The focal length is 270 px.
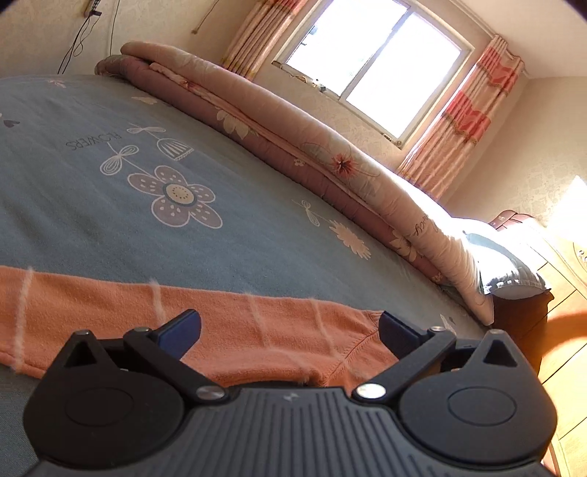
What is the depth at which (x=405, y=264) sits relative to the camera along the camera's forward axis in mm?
913

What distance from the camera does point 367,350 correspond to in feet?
1.27

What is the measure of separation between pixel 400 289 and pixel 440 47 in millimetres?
2564

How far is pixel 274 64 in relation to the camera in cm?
205.5

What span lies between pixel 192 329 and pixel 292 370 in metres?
0.15

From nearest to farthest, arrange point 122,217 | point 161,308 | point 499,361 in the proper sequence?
point 499,361
point 161,308
point 122,217

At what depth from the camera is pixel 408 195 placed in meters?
0.86

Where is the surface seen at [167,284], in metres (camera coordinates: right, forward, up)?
(-0.134, 0.276, -0.041)

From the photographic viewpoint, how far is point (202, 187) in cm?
48.8

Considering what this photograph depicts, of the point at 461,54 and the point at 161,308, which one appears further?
the point at 461,54

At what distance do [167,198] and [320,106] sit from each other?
7.105 feet

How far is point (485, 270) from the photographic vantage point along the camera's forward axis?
0.91 m

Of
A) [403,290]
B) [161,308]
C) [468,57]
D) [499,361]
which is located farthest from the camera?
[468,57]

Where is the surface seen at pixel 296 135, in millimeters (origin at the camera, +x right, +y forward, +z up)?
(20, 817, 355)

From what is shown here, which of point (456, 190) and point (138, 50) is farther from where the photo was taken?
point (456, 190)

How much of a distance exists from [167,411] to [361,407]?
44 millimetres

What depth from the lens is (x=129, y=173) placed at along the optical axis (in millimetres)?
384

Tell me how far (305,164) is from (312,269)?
48.2 centimetres

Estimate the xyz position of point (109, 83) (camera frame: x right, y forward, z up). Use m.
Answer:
(-0.641, 0.677, 0.583)

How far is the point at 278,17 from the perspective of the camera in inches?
67.36

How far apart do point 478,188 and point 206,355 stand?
2.51 meters

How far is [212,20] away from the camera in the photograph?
5.513ft

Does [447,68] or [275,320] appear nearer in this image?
[275,320]
